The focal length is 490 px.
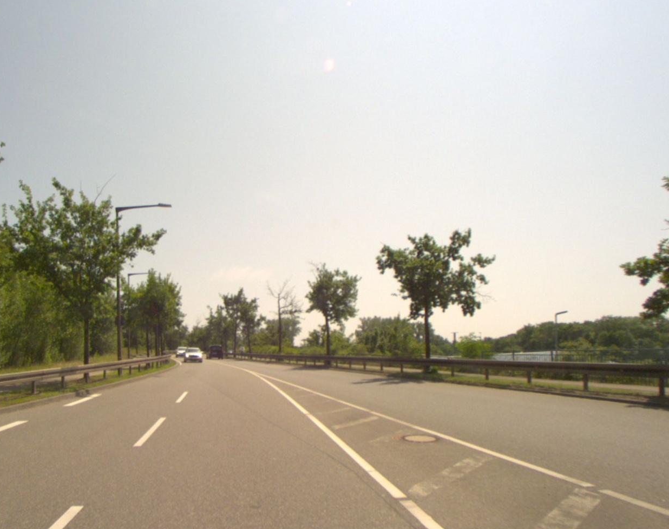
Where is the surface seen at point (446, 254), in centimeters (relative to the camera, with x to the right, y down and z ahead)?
(465, -29, 2353)

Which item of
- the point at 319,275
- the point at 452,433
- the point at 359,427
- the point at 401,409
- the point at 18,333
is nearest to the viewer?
the point at 452,433

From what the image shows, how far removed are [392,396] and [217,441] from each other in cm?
789

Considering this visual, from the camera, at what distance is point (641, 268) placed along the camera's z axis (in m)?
13.2

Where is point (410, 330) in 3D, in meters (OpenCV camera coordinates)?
(4.65, 4.41, 33.56)

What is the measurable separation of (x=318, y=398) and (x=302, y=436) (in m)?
5.76

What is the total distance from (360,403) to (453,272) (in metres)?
11.3

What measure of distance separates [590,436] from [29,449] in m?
9.37

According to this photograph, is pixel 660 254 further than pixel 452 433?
Yes

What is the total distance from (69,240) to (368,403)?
13.4 meters

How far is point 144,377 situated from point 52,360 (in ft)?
24.7

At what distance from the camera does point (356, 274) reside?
34440mm

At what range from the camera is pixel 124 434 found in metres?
8.63

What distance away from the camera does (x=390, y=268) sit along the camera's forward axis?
22.3 m

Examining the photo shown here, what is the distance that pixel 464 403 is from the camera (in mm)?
13178

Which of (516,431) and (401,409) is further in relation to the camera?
(401,409)

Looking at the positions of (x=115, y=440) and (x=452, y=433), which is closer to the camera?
(x=115, y=440)

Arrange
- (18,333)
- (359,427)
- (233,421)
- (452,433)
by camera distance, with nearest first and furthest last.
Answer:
(452,433) < (359,427) < (233,421) < (18,333)

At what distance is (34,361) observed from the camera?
24.8 m

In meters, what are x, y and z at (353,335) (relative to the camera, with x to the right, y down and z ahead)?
(1.47, 7.16, 49.80)

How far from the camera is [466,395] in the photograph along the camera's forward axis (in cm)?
1495

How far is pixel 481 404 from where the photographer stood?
13.2 m

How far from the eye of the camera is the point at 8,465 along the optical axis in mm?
6119
